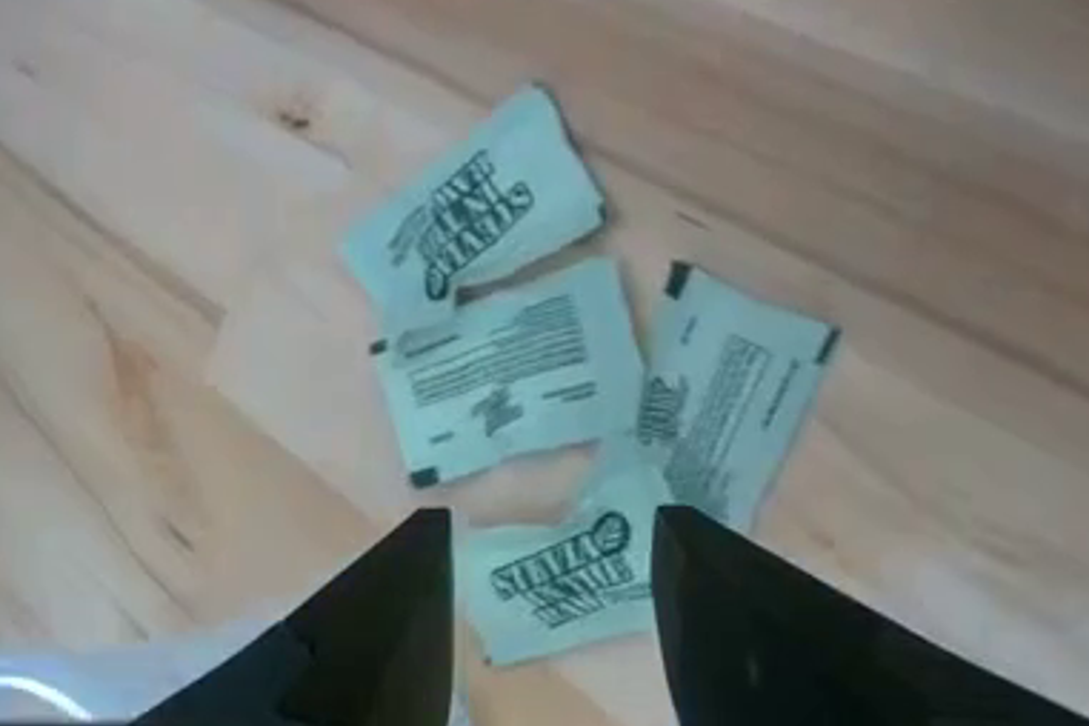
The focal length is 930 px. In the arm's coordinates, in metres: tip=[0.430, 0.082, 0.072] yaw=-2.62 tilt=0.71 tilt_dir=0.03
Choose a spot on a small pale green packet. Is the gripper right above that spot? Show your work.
Small pale green packet: at (738, 355)
Where the gripper would land: (780, 484)
Error right in the picture ≈ -0.006 m
Error up in the picture ≈ 0.023 m
Picture right, in the arm's axes = (cos(yaw), sin(yaw)) = (cos(-2.62), sin(-2.62)) = (-0.867, -0.498)
Picture up, in the arm's axes = (-sin(yaw), cos(yaw)) = (0.498, -0.867)
Move = error right · picture right + error up · picture up = -0.006 · (-0.867, -0.498) + 0.023 · (0.498, -0.867) = (0.017, -0.017) m
New position = tip + move = (0.430, 0.082) + (0.017, -0.017) = (0.447, 0.065) m
Length of the move = √(0.017² + (-0.017)²) = 0.024 m
Lined up (within 0.02 m)? 0.024 ≥ 0.02, so no
